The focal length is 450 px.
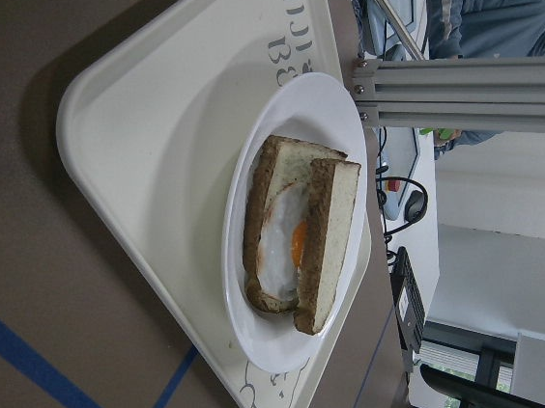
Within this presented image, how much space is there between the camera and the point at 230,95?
294mm

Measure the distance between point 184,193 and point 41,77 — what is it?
0.339ft

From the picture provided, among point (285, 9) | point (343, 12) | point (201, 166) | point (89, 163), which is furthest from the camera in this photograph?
point (343, 12)

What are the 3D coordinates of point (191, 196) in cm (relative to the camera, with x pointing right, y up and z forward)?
(-4.9, 0.5, 27.3)

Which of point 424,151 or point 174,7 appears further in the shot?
point 424,151

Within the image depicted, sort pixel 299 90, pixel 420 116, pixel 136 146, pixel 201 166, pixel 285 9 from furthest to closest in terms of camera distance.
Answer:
pixel 420 116, pixel 285 9, pixel 299 90, pixel 201 166, pixel 136 146

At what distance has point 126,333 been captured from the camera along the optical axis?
0.243 m

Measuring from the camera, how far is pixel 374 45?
72.5cm

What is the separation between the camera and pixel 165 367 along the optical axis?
0.274 m

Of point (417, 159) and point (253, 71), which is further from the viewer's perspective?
point (417, 159)

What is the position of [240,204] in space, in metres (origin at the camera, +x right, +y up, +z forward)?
(-0.022, 0.000, 0.309)

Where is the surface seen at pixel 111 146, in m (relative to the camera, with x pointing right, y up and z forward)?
(-0.078, 0.028, 0.219)

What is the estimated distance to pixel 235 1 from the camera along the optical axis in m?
0.285

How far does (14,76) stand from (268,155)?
0.162m

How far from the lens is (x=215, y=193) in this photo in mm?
294

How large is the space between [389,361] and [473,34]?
102.6 cm

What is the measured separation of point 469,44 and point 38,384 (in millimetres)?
1428

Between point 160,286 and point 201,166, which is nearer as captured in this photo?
point 160,286

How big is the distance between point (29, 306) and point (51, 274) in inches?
0.63

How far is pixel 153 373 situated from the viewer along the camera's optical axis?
0.265m

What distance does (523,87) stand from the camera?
0.391 meters

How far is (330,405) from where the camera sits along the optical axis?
1.784ft

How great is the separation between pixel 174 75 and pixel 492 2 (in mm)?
1379
